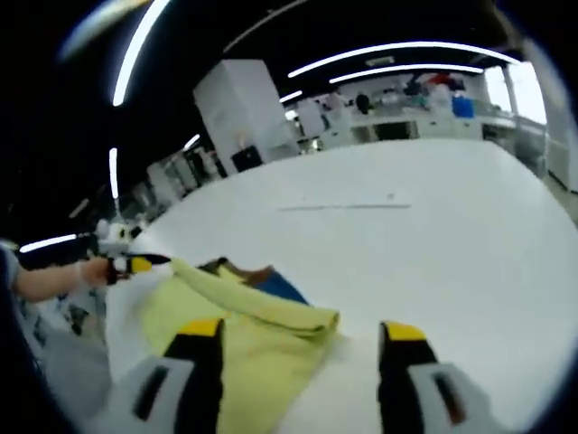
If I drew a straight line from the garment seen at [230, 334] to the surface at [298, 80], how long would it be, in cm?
Approximately 643.6 centimeters.
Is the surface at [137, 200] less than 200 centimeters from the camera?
No
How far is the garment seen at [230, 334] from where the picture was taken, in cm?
Roughly 18.9 centimeters from the viewpoint.
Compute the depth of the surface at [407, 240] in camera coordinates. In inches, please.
Roughly 9.0 inches.
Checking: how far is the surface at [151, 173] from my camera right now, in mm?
Approximately 4308 millimeters.
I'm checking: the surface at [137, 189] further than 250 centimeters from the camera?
Yes
